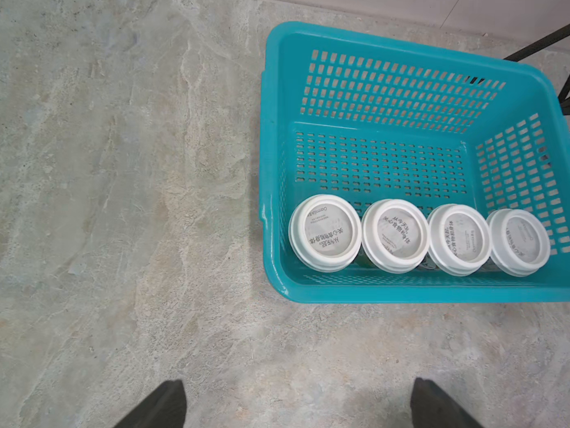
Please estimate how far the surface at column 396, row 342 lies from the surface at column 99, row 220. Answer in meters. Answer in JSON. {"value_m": 0.353}
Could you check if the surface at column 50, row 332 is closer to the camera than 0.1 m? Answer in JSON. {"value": false}
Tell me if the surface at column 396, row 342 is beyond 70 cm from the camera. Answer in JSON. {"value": false}
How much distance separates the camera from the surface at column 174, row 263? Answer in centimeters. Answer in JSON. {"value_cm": 30.3}
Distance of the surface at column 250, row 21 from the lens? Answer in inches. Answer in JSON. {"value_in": 16.4}
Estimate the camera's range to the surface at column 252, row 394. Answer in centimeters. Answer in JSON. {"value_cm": 27.4}
